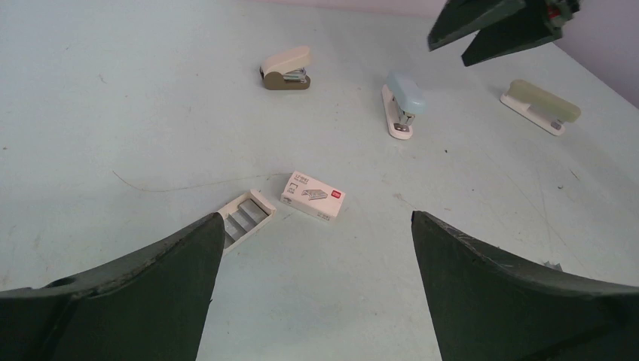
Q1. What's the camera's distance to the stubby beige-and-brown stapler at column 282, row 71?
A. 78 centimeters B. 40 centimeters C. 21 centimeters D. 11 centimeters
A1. B. 40 centimeters

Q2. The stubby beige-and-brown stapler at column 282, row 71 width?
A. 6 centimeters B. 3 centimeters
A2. A. 6 centimeters

